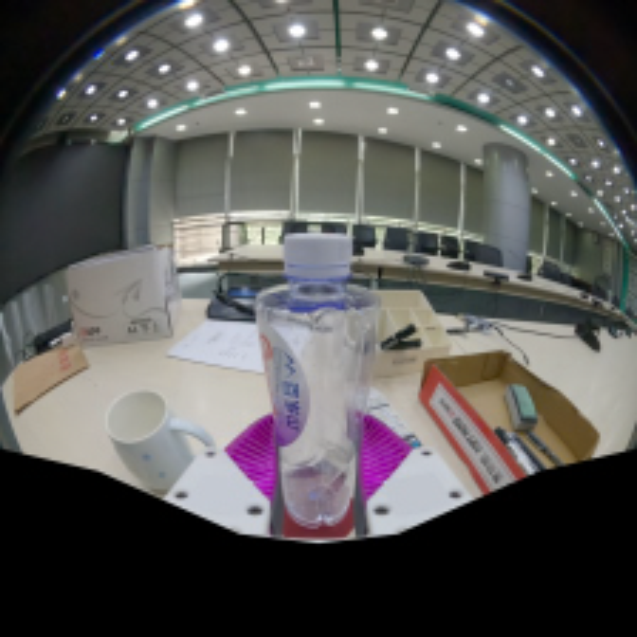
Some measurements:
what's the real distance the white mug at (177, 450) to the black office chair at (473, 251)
Around 6496 mm, point to point.
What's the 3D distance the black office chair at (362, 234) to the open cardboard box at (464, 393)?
The distance is about 4834 mm.
